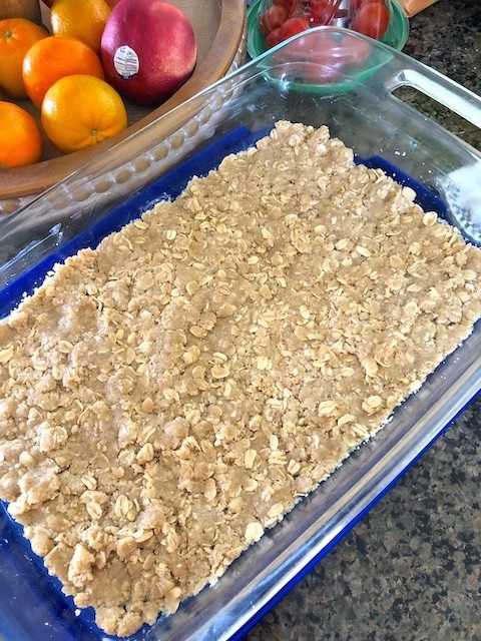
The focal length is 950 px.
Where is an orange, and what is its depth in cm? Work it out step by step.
Pixel: (81, 112)
Opposite edges: (41, 118), (124, 106)
Size in pixels = √((124 − 41)² + (118 − 106)²) = 84 px
True size ≈ 6.0 cm
Distance = focal length × true size / size in pixels = 950 × 6.0 / 84 = 67.9 cm
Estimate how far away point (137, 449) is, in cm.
61.1
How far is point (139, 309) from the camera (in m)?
0.661
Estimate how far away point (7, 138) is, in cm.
67.8
